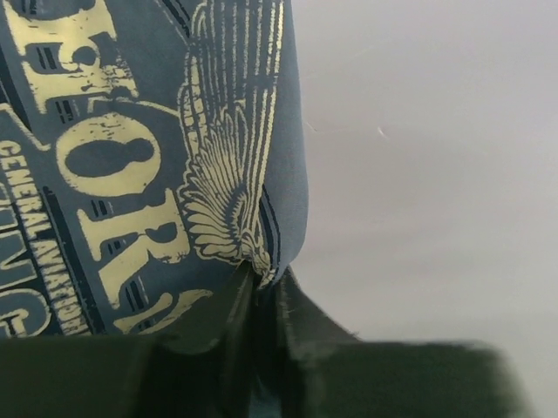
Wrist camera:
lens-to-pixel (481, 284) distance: 33.8 centimeters.
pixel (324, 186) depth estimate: 34.3 centimeters.
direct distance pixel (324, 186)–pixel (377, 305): 16.9 centimeters.
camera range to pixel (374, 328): 43.4 centimeters.
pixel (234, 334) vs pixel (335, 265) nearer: Pixel (234, 334).
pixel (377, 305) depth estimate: 40.9 centimeters.
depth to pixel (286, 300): 9.7 centimeters.
